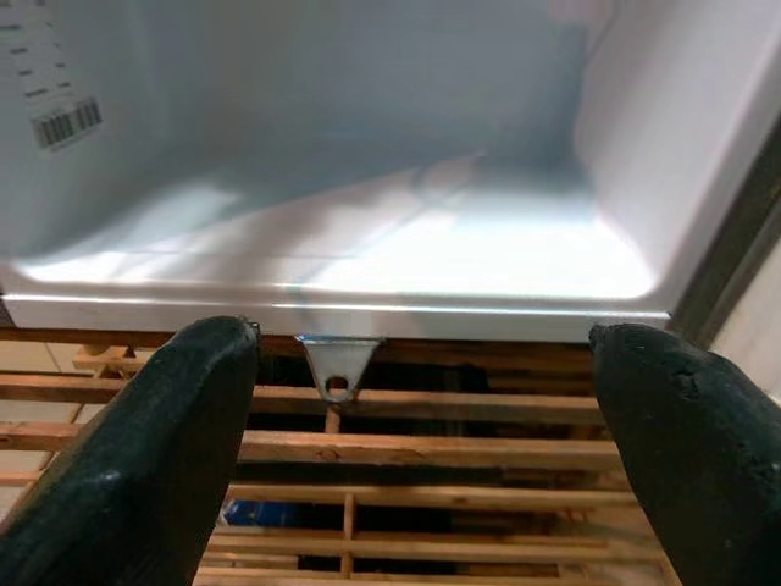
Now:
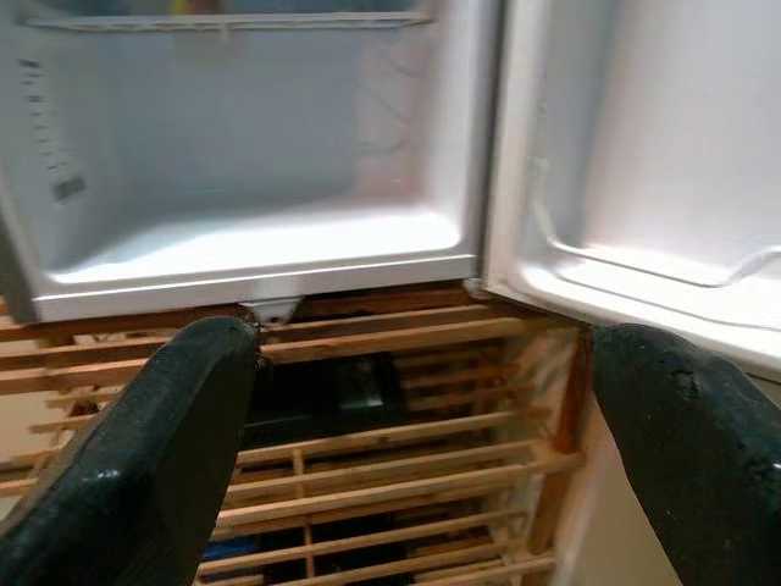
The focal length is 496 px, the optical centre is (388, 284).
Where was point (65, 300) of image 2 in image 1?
[42, 304]
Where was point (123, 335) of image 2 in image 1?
[127, 352]
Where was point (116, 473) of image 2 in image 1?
on the gripper
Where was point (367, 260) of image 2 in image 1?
[491, 300]
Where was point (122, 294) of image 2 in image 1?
[121, 306]
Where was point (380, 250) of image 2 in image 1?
[513, 286]
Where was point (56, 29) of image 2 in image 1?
out of view
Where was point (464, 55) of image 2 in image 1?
out of view
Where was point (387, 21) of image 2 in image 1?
out of view
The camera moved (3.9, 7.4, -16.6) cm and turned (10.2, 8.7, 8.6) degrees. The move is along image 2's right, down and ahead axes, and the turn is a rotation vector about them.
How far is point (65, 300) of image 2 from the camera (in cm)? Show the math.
Same point in image 1: (42, 304)
Lens distortion: small
Without the rotation = (42, 304) rotated by (-10.2, -8.7, -8.6) degrees = (-84, 470)
Parallax in y = 470 - 300 = 170 px
Pixels from centre = 470 - 284 = 186 px
Depth = (focal length * move down - pixels from centre * move ahead) / parallax = (496 * 7.4 - 186 * (-16.6)) / 170 = (3670.4 - (-3087.6)) / 170 = 6758 / 170 = 39.8 cm
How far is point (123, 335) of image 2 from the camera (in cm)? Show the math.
Same point in image 1: (127, 352)
Lens distortion: small
Without the rotation = (127, 352) rotated by (-10.2, -8.7, -8.6) degrees = (27, 509)
Parallax in y = 509 - 335 = 174 px
Pixels from centre = 509 - 284 = 225 px
Depth = (focal length * move down - pixels from centre * move ahead) / parallax = (496 * 7.4 - 225 * (-16.6)) / 174 = (3670.4 - (-3735)) / 174 = 7405.4 / 174 = 42.6 cm
